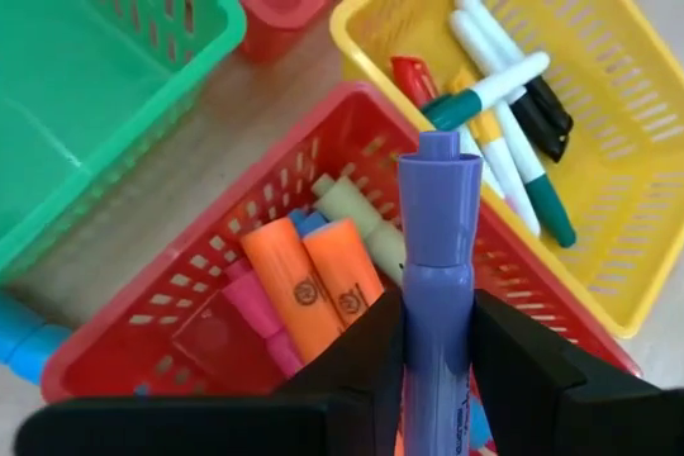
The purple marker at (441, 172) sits 0.04 metres from the gripper's fingertips.
